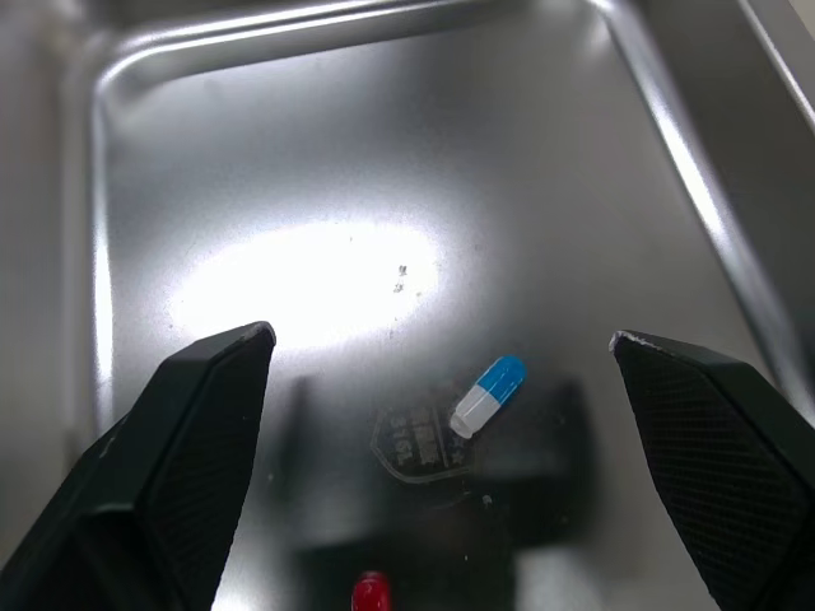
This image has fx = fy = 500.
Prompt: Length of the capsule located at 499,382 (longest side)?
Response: 2.2 cm

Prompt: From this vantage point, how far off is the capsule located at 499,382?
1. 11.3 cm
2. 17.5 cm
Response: 1. 11.3 cm

